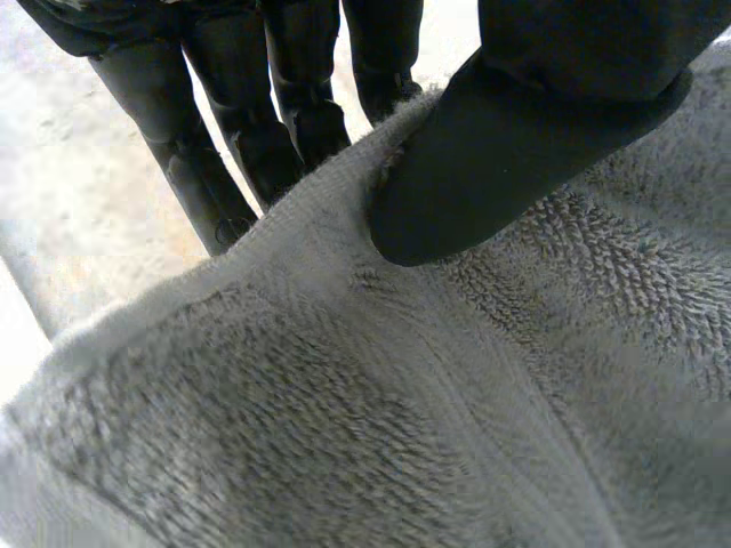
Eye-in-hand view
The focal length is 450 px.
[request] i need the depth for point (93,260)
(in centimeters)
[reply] 69.1 cm
